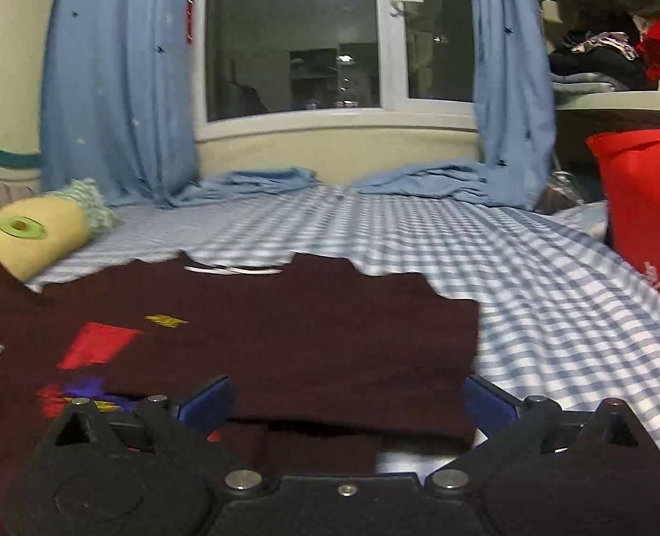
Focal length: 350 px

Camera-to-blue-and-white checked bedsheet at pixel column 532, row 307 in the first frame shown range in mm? 391
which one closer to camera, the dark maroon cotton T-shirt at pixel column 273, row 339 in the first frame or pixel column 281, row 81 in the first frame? dark maroon cotton T-shirt at pixel column 273, row 339 in the first frame
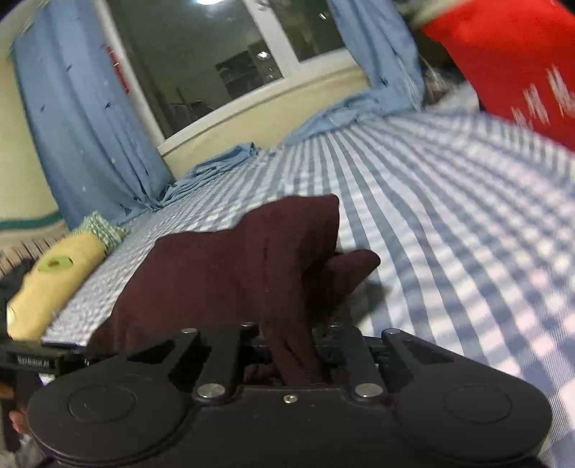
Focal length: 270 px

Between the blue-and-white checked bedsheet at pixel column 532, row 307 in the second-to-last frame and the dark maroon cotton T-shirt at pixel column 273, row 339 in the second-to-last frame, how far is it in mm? 317
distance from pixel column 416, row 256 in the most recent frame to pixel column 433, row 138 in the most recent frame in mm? 376
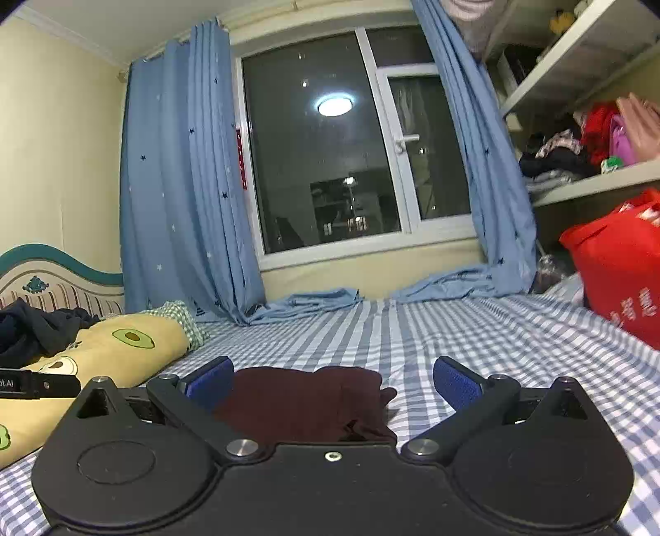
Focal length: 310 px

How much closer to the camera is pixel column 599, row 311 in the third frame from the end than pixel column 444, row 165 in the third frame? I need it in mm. 1164
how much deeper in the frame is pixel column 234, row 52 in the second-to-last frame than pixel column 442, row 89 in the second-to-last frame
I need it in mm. 427
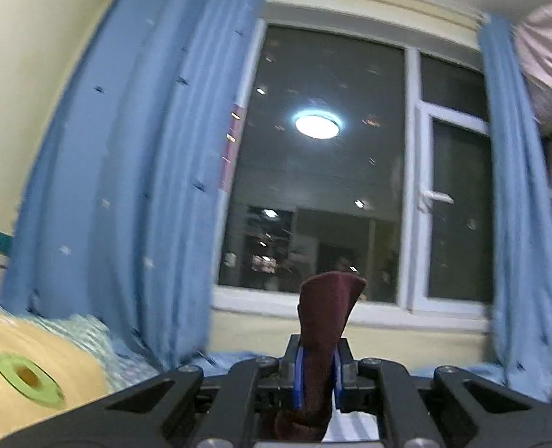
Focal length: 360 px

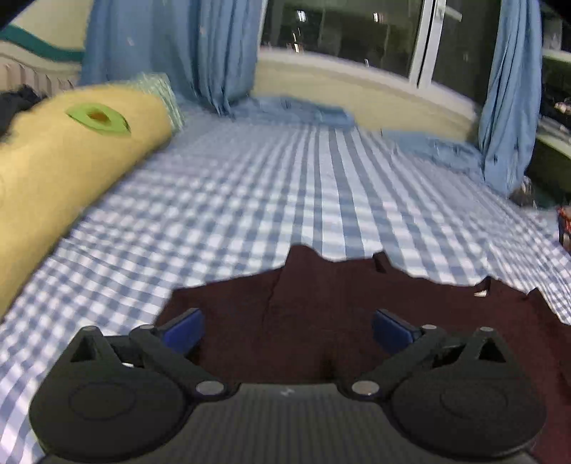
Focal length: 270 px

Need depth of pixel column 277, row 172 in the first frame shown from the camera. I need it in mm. 1331
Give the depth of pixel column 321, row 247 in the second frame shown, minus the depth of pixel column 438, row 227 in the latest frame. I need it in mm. -304
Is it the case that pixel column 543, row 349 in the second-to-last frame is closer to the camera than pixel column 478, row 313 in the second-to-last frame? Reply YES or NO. YES
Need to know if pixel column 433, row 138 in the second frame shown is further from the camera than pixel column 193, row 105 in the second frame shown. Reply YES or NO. NO
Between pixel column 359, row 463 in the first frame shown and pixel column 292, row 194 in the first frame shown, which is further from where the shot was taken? pixel column 292, row 194 in the first frame shown
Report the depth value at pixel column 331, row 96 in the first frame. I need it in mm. 1389
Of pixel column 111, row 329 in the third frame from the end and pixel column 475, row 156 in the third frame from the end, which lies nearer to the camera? pixel column 111, row 329 in the third frame from the end
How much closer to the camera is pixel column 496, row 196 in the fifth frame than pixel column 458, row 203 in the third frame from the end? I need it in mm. 745
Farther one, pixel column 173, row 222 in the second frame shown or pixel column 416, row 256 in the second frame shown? pixel column 173, row 222 in the second frame shown
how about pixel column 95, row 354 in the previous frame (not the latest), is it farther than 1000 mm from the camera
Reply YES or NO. NO
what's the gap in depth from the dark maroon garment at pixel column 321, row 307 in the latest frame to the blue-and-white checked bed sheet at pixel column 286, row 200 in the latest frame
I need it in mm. 195
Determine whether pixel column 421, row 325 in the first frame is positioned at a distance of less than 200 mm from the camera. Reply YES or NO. NO
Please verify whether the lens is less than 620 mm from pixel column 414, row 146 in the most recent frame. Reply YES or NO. NO
